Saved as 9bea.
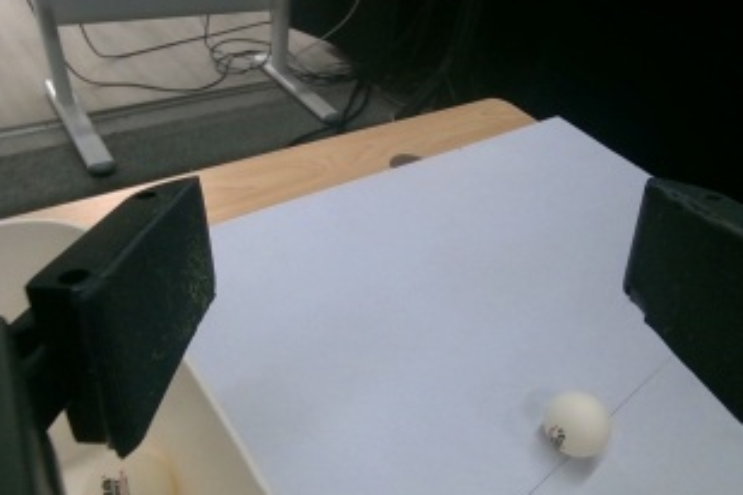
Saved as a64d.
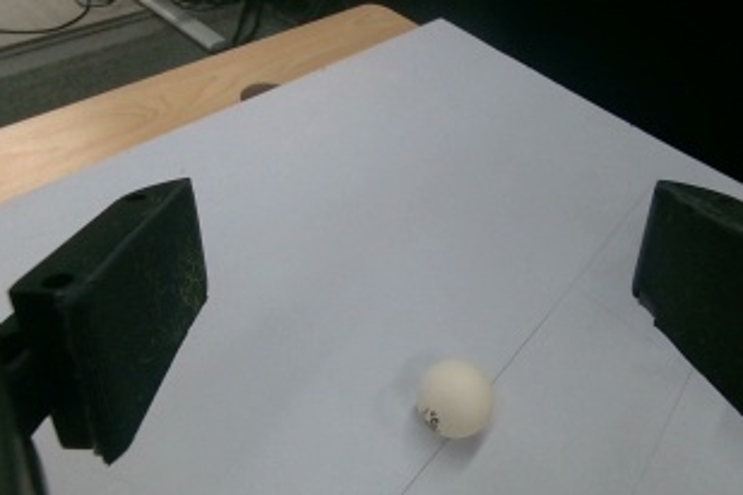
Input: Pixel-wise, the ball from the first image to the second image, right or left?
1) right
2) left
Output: 2) left
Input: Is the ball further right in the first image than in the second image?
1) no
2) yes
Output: 2) yes
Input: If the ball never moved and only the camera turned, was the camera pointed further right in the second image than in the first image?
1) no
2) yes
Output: 2) yes
